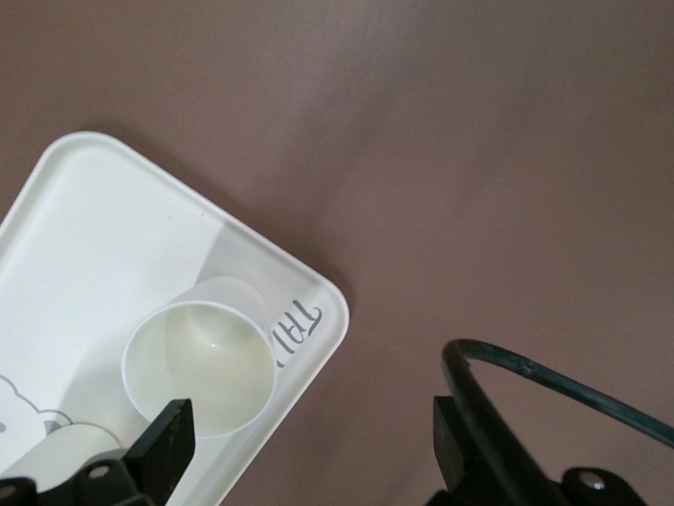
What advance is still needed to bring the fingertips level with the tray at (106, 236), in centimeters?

The remaining forward travel before the fingers are even with the tray at (106, 236) is 10.9 centimeters.

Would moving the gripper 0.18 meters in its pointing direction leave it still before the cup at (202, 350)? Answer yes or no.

no

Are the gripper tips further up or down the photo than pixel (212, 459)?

In the photo, the gripper tips appear further up.

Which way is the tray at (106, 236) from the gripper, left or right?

With the gripper as reference, the tray at (106, 236) sits to the left.

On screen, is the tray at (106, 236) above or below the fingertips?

The tray at (106, 236) appears above the fingertips in the picture.

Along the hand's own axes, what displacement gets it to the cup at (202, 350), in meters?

The fingertips will meet the cup at (202, 350) after a gripper-frame move of 0.085 meters left, 0.022 meters down and 0.123 meters forward.

